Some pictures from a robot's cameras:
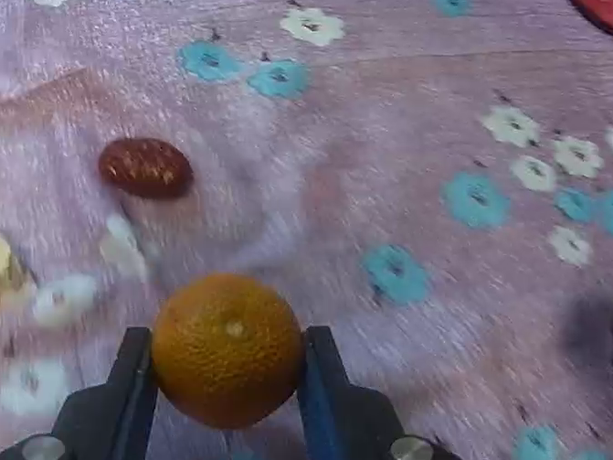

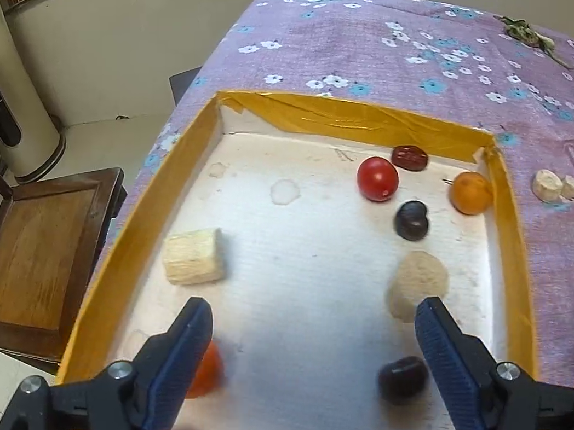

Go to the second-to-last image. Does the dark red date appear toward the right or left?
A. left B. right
A
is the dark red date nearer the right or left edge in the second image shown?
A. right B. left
A
